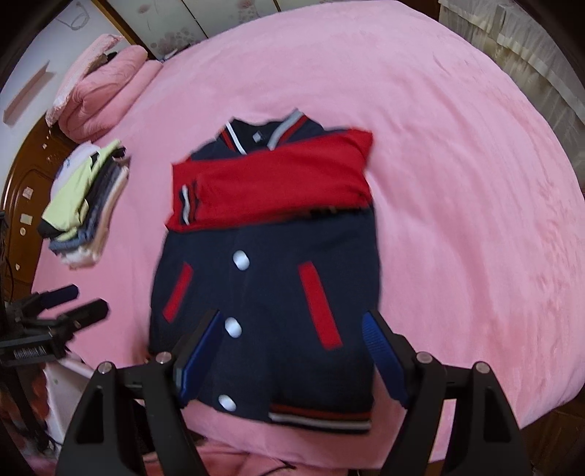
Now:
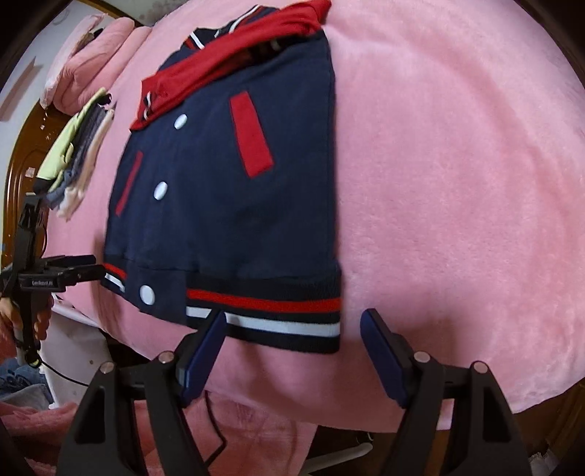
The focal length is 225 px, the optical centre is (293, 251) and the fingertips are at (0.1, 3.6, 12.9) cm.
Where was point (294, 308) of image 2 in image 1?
[343, 417]
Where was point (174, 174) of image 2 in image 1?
[247, 322]
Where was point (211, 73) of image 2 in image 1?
[269, 215]
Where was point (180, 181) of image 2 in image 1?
[257, 332]
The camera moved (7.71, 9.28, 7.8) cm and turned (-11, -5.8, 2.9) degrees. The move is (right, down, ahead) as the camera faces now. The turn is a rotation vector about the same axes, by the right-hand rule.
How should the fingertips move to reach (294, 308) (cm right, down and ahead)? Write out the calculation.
In image 1: (343, 417)
Lens distortion: too large to triangulate
Estimated depth ≈ 10.9 cm
Right of the camera = (x - centre x) · depth / focal length = (294 - 293) · 10.9 / 225 = 0.0 cm
Down from the camera = (y - centre y) · depth / focal length = (308 - 251) · 10.9 / 225 = 2.8 cm
Offset = (right, down, depth) - fingertips = (0.0, 2.8, 10.9) - (0.1, 3.6, 12.9) = (-0.1, -0.8, -2.0) cm
Between the fingers? maybe
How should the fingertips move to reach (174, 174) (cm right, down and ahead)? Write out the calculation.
In image 1: (247, 322)
Lens distortion: too large to triangulate
Estimated depth ≈ 15.9 cm
Right of the camera ≈ -9.9 cm
Down from the camera ≈ -6.4 cm
Offset = (right, down, depth) - fingertips = (-9.9, -6.4, 15.9) - (0.1, 3.6, 12.9) = (-10.0, -10.0, 3.0) cm
Between the fingers? no
